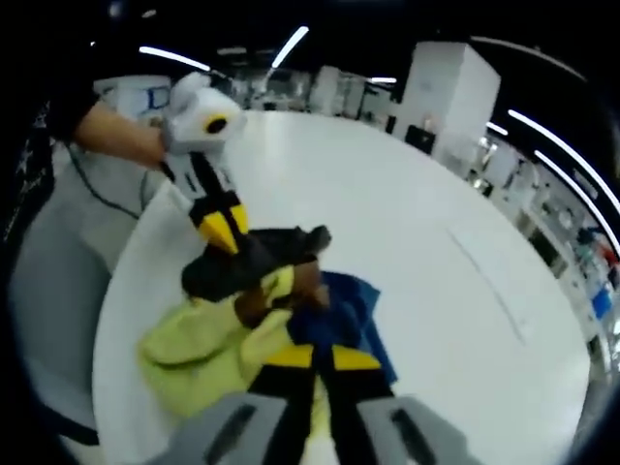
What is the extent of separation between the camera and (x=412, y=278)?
244 millimetres

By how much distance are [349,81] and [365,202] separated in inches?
235.37

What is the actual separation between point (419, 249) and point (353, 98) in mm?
6103

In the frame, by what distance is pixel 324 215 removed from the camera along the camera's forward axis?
309mm

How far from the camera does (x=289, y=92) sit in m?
4.155

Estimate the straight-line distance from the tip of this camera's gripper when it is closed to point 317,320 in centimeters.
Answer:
2.5

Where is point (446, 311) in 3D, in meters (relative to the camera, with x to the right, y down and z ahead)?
(0.161, 0.075, 0.211)

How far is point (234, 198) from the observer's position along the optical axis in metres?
0.213

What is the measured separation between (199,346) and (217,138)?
0.680 ft

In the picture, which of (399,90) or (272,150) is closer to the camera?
(272,150)

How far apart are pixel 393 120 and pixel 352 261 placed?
3281 mm

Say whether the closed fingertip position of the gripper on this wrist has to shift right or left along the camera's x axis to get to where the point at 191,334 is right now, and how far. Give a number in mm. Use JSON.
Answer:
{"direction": "left", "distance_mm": 118}

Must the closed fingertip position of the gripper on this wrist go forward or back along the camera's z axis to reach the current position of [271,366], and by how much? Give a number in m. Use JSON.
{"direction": "back", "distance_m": 0.044}

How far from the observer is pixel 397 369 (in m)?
0.153

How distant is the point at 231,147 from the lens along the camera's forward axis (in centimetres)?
50.2

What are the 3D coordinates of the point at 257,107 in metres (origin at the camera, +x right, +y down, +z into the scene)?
(-1.559, -3.728, 4.114)

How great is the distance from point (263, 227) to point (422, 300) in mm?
223

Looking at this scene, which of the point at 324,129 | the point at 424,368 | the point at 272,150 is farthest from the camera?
the point at 324,129

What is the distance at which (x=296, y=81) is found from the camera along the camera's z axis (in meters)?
3.979

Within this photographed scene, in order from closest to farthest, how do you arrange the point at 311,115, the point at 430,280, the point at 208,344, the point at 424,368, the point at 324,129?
1. the point at 208,344
2. the point at 424,368
3. the point at 430,280
4. the point at 324,129
5. the point at 311,115

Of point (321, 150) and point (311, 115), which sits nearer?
point (321, 150)

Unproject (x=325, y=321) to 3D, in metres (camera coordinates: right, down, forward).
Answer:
(0.006, 0.054, 0.151)

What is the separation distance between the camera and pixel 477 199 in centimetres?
63.5

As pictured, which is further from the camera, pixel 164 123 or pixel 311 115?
pixel 311 115

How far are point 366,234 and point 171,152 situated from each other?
0.277 meters

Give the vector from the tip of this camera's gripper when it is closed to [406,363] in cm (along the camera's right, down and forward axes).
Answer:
(7.3, 5.1, 3.1)

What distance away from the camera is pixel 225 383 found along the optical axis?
0.369 feet
